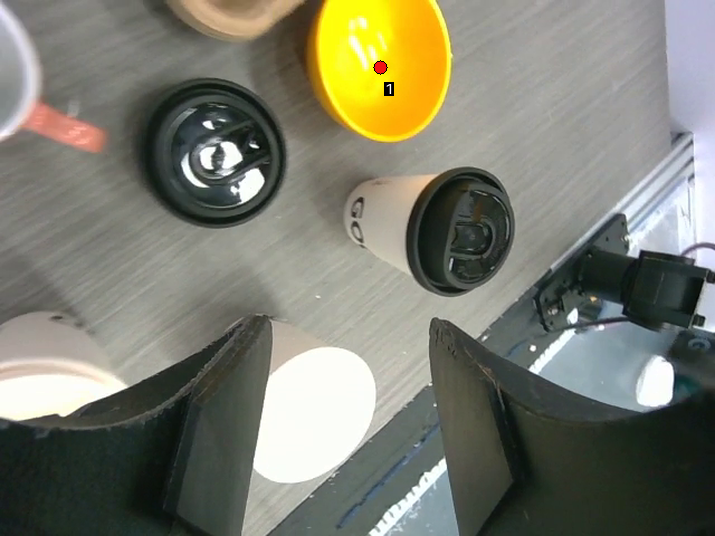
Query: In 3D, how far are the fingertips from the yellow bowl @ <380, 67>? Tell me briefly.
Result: My estimate: 25.5 cm.
